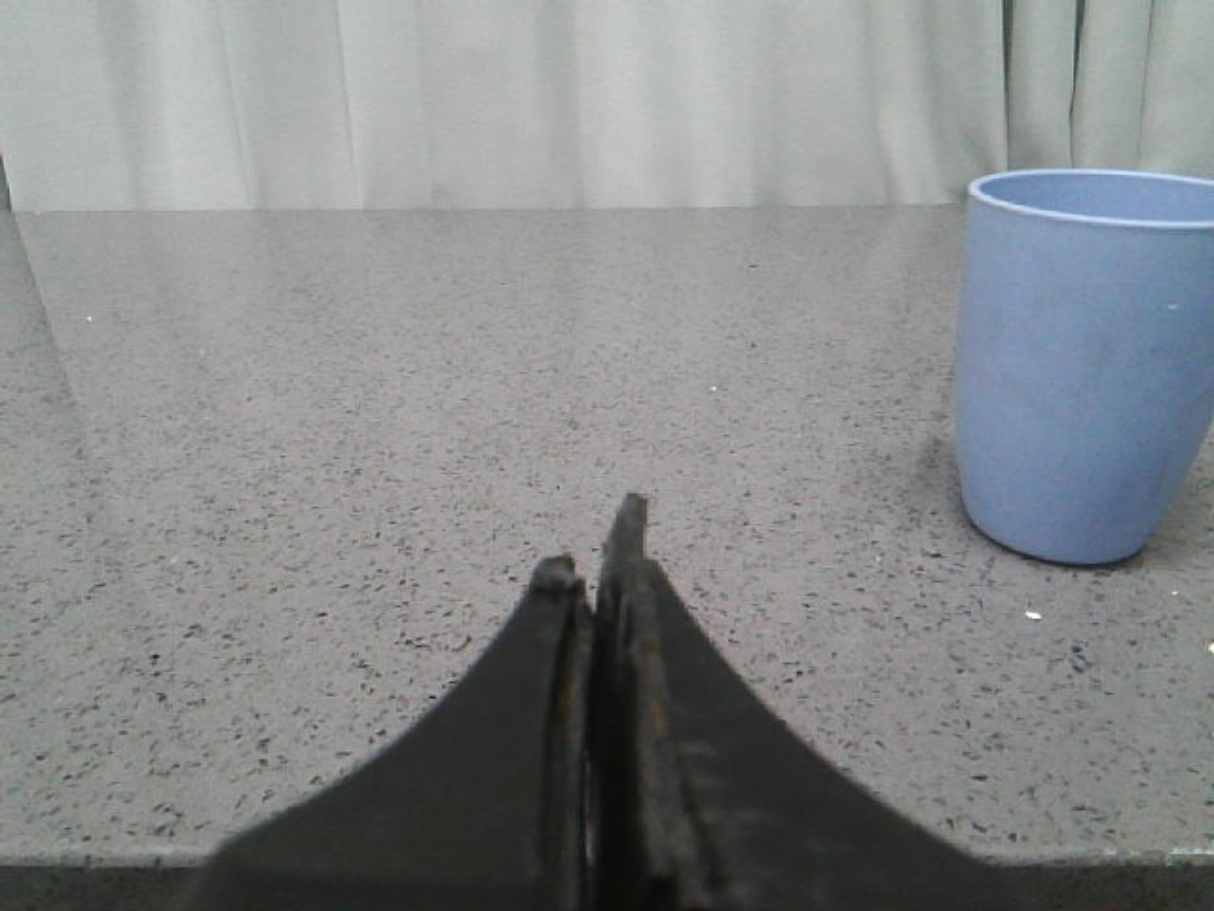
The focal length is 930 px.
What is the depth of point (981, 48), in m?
0.70
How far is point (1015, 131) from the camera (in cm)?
74.5
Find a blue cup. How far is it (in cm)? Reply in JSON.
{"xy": [1082, 361], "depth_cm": 24.6}
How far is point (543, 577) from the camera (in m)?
0.11
